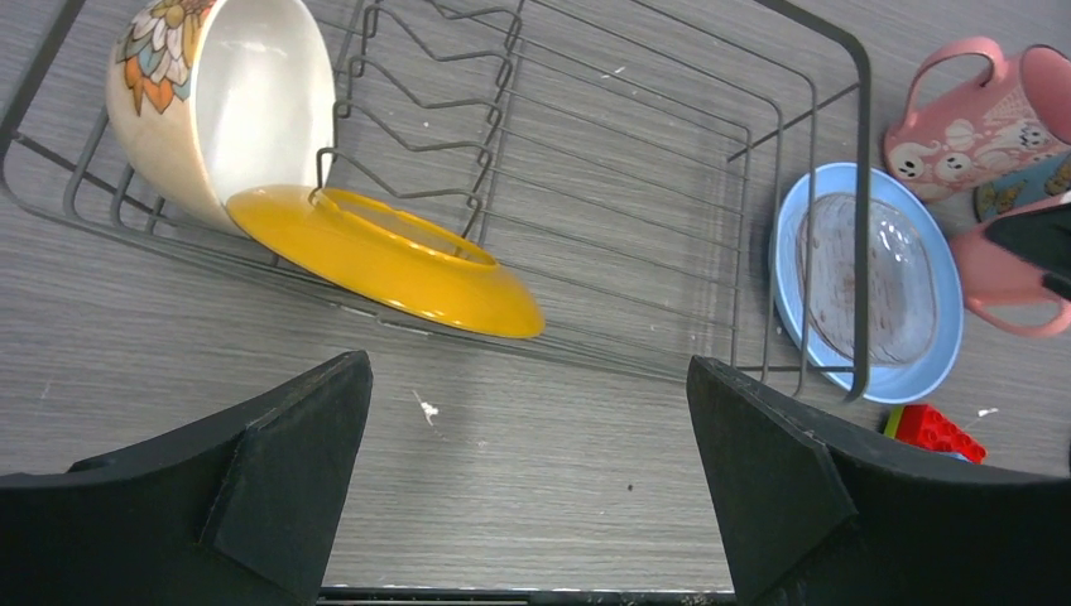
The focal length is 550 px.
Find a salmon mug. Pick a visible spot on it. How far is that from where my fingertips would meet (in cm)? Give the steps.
Where the fingertips would meet: at (523, 371), depth ≈ 14.9 cm
Salmon mug: at (990, 126), depth ≈ 42.2 cm
Ahead = object depth - fingertip depth = 42.2 - 14.9 = 27.3 cm
Right of the fingertips ≈ 35.9 cm
Down from the fingertips ≈ -15.7 cm
Total distance = √(ahead² + right² + down²) = √(27.3² + 35.9² + (-15.7)²) = 47.8 cm
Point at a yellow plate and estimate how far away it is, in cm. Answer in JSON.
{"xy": [369, 246], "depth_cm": 20.6}
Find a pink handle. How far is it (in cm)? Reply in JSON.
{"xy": [983, 47], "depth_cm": 40.8}
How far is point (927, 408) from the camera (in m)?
0.412
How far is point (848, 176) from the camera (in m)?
0.454
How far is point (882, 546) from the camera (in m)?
0.067
